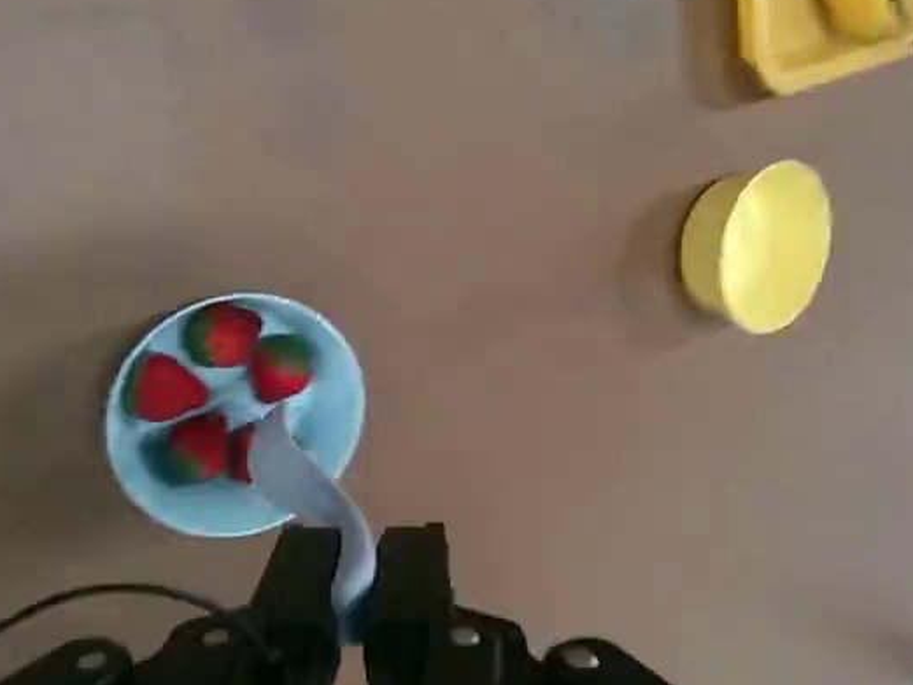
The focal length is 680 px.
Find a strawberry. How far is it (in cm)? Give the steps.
Position in the image: (162, 389)
Edges: (153, 422), (177, 361)
Apparent size = √((177 − 153)² + (422 − 361)²) = 66 px
True size ≈ 3.0 cm
Depth = focal length × true size / apparent size = 680 × 3.0 / 66 = 30.9 cm
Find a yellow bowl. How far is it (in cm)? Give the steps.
Position in the image: (757, 232)
Edges: (721, 314), (797, 162)
Apparent size = √((797 − 721)² + (314 − 162)²) = 170 px
True size ≈ 11.6 cm
Depth = focal length × true size / apparent size = 680 × 11.6 / 170 = 46.4 cm
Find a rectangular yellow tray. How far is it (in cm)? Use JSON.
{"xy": [796, 53], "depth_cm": 49.3}
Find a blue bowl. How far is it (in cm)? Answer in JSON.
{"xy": [325, 412], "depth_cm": 35.8}
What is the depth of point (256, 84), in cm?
33.0
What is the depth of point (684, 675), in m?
0.616
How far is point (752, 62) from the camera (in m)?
0.453
